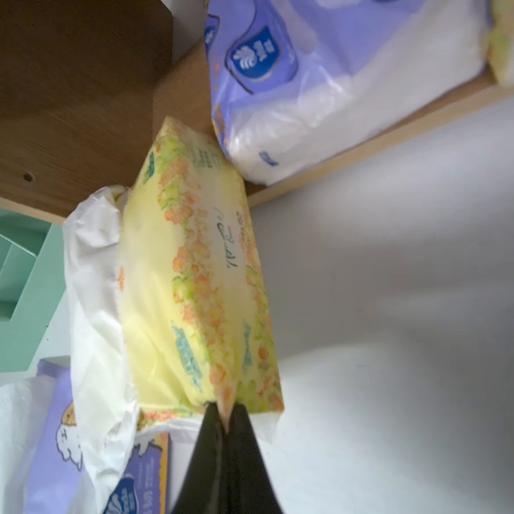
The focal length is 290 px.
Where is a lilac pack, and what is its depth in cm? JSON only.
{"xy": [321, 70], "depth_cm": 9.5}
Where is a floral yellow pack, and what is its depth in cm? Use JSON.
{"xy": [195, 320], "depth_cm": 9.1}
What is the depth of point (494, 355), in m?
0.102
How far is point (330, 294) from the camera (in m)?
0.142
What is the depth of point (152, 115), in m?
0.246
